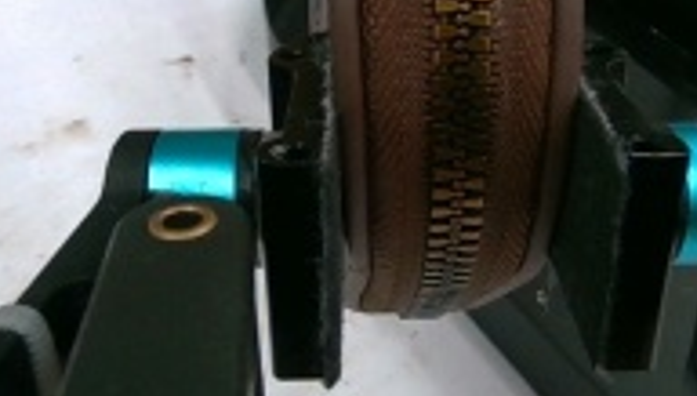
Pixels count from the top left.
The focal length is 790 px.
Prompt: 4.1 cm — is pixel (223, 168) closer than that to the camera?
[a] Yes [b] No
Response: b

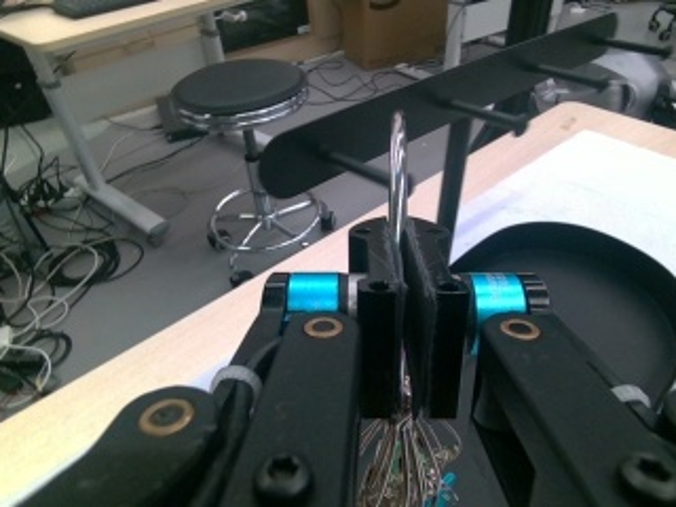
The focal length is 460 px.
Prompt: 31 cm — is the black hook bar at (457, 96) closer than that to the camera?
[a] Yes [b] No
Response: a

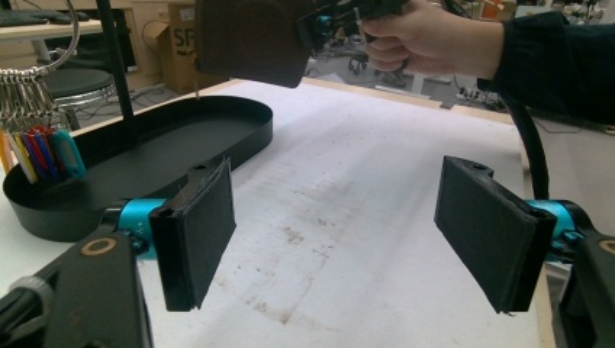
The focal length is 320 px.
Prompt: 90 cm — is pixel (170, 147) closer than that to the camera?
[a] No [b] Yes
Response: b

